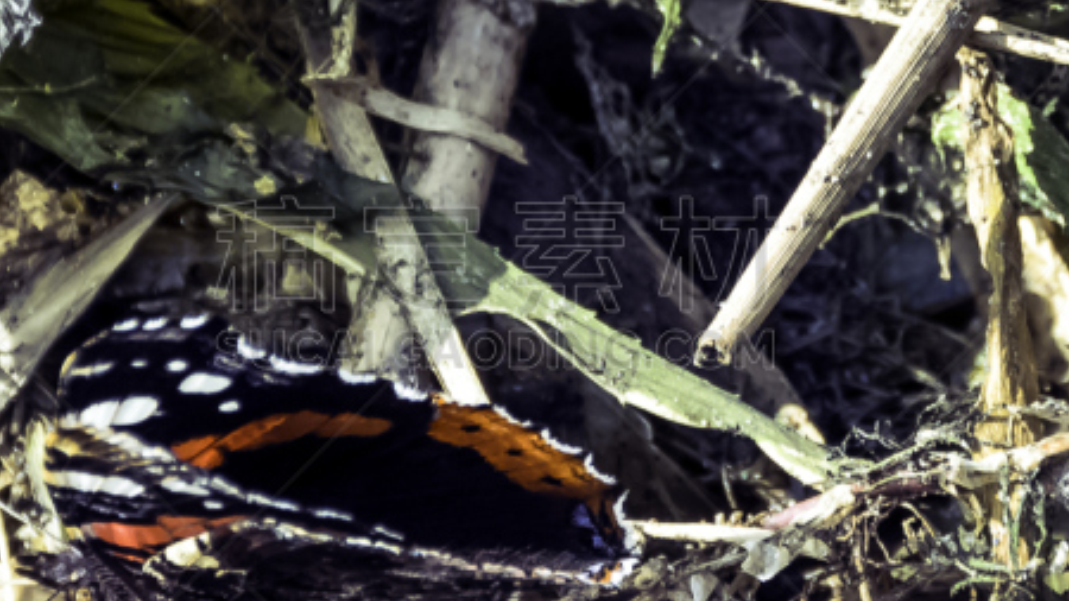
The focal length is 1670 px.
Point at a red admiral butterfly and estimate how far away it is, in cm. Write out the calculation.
Location: (305, 492)
Endpoints: (48, 454), (623, 540)
Size in pixels = sqrt((623 - 48)^2 + (540 - 454)^2) = 581 px
Actual size: about 3.9 cm
Depth = focal length * actual size / size in pixels = 1670 * 3.9 / 581 = 11.2 cm
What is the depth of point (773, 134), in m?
0.14
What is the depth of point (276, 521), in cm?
11.0
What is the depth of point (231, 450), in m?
0.11
